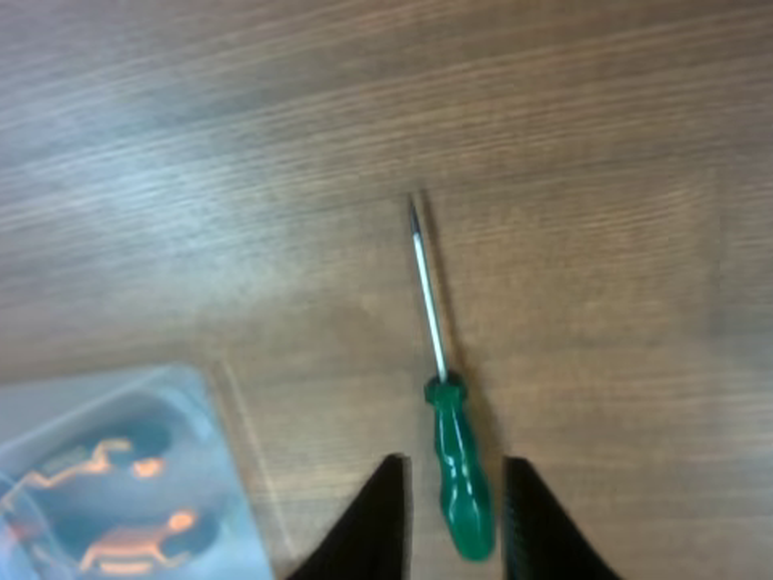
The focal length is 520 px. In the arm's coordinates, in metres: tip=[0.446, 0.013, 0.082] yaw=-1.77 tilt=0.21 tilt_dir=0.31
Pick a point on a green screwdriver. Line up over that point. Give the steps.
Green screwdriver: at (467, 508)
Going straight down, the gripper lands at: (486, 322)
Offset right in the picture ≈ -0.005 m
Offset up in the picture ≈ -0.065 m
Picture right, in the arm's axes = (cos(yaw), sin(yaw)) = (cos(-1.77), sin(-1.77)) = (-0.198, -0.980)
Picture up, in the arm's axes = (-sin(yaw), cos(yaw)) = (0.980, -0.198)
Move = offset right * picture right + offset up * picture up = -0.005 * (-0.198, -0.980) + (-0.065) * (0.980, -0.198) = (-0.063, 0.018) m
Goal = tip + move = (0.446, 0.013) + (-0.063, 0.018) = (0.383, 0.031) m
Length of the move = sqrt((-0.063)^2 + 0.018^2) = 0.066 m
Lined up before moving (within 0.02 m)? 0.066 >= 0.02, so no
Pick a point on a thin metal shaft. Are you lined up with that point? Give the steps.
Thin metal shaft: at (414, 218)
Going straight down, the gripper lands at: (486, 322)
Offset right in the picture ≈ -0.025 m
Offset up in the picture ≈ 0.037 m
Picture right, in the arm's axes = (cos(yaw), sin(yaw)) = (cos(-1.77), sin(-1.77)) = (-0.198, -0.980)
Picture up, in the arm's axes = (-sin(yaw), cos(yaw)) = (0.980, -0.198)
Move = offset right * picture right + offset up * picture up = -0.025 * (-0.198, -0.980) + 0.037 * (0.980, -0.198) = (0.041, 0.017) m
Goal = tip + move = (0.446, 0.013) + (0.041, 0.017) = (0.487, 0.030) m
Length of the move = sqrt(0.041^2 + 0.017^2) = 0.044 m
Lined up (within 0.02 m)? 0.044 >= 0.02, so no
